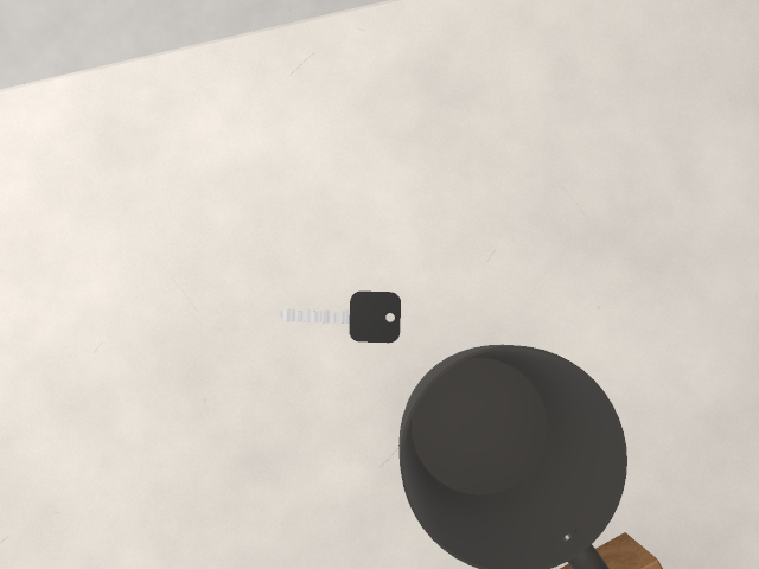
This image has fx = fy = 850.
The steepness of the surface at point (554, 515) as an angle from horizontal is 87°.
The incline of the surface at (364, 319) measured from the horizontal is 0°.
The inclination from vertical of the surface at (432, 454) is 90°.
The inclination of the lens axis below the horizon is 87°.
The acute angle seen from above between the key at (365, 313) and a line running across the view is 2°.
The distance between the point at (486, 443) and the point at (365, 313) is 7.8 cm.
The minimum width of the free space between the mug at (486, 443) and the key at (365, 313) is 2.1 cm.
